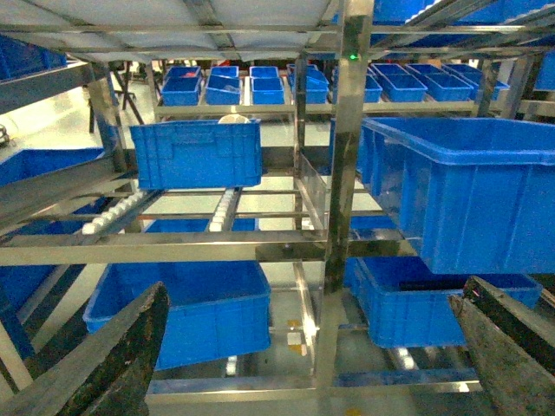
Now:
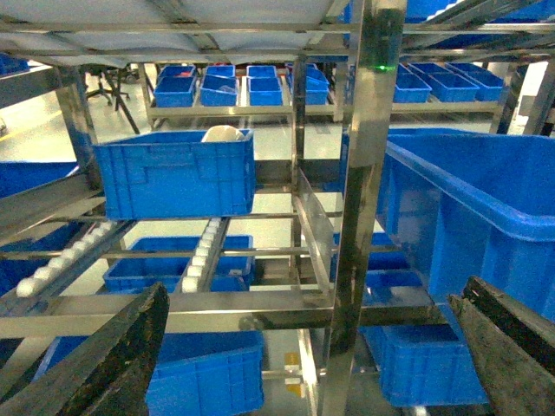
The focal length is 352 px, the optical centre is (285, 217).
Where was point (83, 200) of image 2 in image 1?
[111, 180]
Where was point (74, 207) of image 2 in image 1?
[103, 184]
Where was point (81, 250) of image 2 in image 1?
[123, 209]
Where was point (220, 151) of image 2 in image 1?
[235, 131]
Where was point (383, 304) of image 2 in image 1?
[366, 239]
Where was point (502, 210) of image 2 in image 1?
[438, 149]
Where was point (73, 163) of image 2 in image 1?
[99, 150]
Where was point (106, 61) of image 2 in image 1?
[136, 57]
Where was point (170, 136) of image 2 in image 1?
[188, 123]
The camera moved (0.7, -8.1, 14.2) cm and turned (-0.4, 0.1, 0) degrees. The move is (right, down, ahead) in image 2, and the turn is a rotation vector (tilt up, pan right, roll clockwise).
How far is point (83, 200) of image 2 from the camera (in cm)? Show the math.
Match in image 1: (111, 180)
Lens distortion: small
Without the rotation = (111, 180) rotated by (0.4, -0.1, 0) degrees = (110, 177)
Parallax in x = 110 - 83 = 27 px
Pixels from centre = 110 - 285 = -175 px
Depth = (focal length * move right - pixels from centre * move ahead) / parallax = (352 * 0.7 - (-175) * 14.2) / 27 = (246.4 - (-2485)) / 27 = 2731.4 / 27 = 101.2 cm
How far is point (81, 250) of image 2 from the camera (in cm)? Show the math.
Match in image 1: (123, 209)
Lens distortion: small
Without the rotation = (123, 209) rotated by (0.4, -0.1, 0) degrees = (122, 207)
Parallax in y = 207 - 250 = -43 px
Pixels from centre = 207 - 217 = -10 px
Depth = (focal length * move down - pixels from centre * move ahead) / parallax = (352 * (-8.1) - (-10) * 14.2) / (-43) = (-2851.2 - (-142)) / (-43) = -2709.2 / (-43) = 63.0 cm
